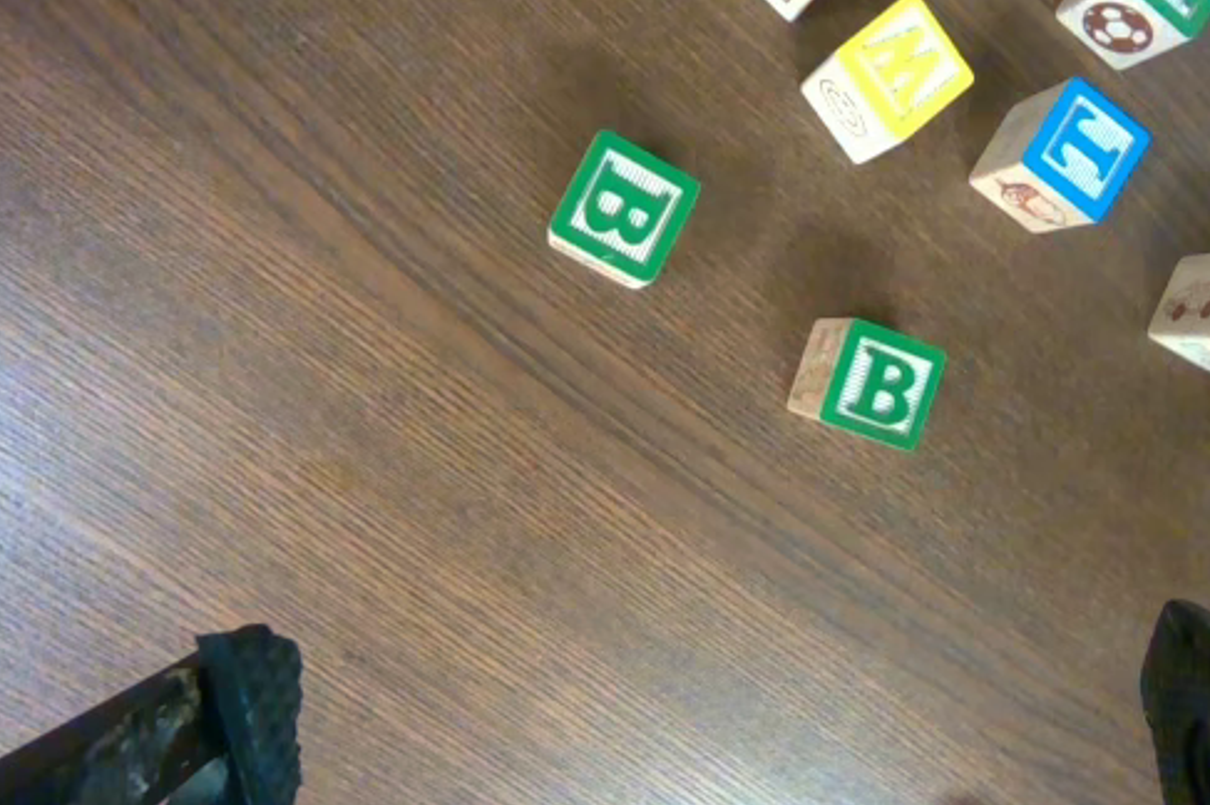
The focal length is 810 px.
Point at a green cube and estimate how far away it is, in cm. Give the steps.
Position in the image: (627, 207)
Opposite edges: (595, 269), (650, 158)
Size in pixels = √((650 − 595)² + (269 − 158)²) = 124 px
Actual size ≈ 3.2 cm
Distance from the camera = focal length × actual size / size in pixels = 810 × 3.2 / 124 = 20.9 cm
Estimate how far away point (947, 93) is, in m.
0.219
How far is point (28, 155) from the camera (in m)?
0.209
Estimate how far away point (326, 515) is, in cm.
22.8
